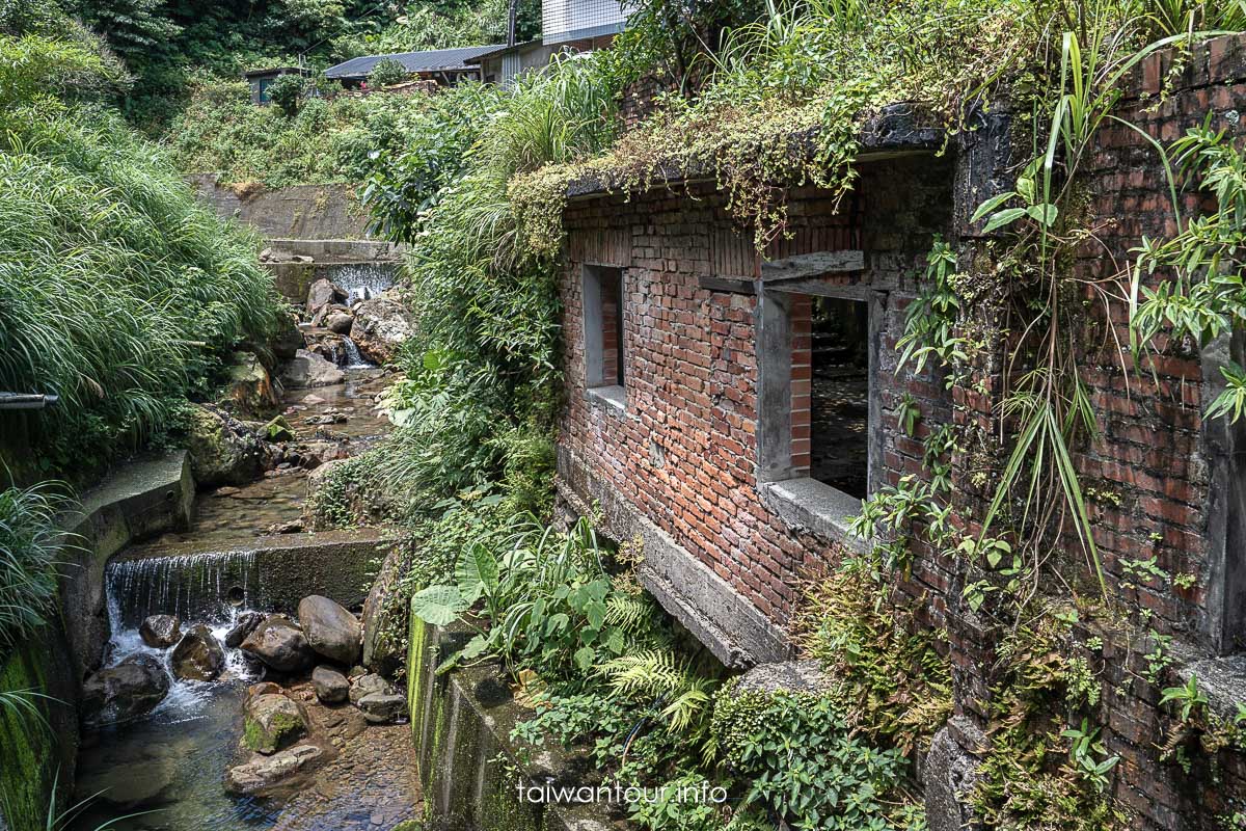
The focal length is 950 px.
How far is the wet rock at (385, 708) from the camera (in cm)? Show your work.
Edge pixels: (356, 706), (407, 706)
Physical span ≈ 40.2 cm
Span in the image = 407 - 356 = 51 px
Depth = focal length × physical span / span in the image = 950 × 40.2 / 51 = 748.8 cm
